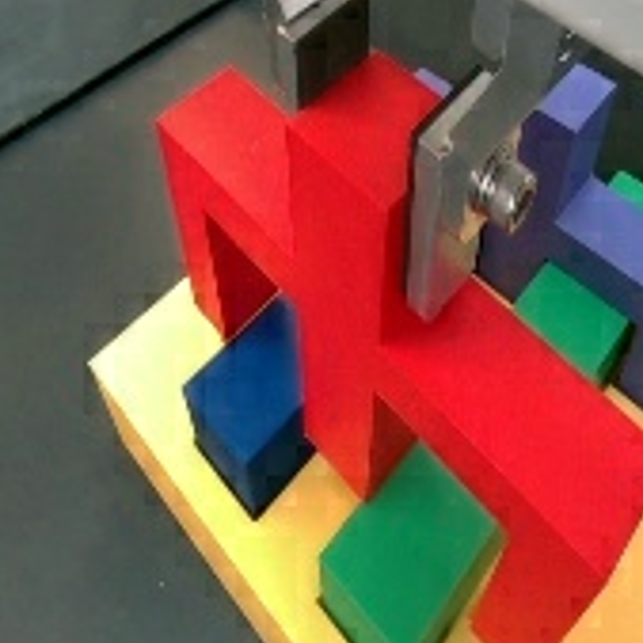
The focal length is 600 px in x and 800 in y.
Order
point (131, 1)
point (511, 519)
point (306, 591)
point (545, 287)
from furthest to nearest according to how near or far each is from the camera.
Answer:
point (131, 1)
point (545, 287)
point (306, 591)
point (511, 519)

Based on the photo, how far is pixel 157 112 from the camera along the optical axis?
0.45 metres

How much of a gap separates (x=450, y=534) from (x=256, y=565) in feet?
0.24

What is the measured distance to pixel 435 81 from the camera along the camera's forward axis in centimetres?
28.5

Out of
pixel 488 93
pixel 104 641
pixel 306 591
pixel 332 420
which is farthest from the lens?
pixel 104 641

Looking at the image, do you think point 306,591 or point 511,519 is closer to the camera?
point 511,519

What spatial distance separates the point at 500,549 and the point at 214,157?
14.6 centimetres

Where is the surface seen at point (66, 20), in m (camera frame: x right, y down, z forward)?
(-0.191, -0.169, 0.458)

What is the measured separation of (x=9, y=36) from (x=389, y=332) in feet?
1.35

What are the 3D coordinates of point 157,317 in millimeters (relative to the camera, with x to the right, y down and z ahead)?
(-75, -1, 276)

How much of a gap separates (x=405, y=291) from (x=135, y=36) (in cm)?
40.9

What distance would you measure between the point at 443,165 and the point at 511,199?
15 mm

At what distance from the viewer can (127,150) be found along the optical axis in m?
0.43

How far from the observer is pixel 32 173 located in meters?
0.42

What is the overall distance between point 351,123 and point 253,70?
359 millimetres

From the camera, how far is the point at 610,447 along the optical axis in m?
0.13

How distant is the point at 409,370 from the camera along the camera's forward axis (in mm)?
144

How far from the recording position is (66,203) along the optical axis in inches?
15.92

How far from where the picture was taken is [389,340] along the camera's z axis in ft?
0.48

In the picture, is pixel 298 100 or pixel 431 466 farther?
pixel 431 466

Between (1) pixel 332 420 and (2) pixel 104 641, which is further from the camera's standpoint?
(2) pixel 104 641

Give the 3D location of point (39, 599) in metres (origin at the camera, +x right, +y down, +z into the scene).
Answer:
(-0.128, 0.095, 0.270)

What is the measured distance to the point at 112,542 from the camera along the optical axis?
0.28m
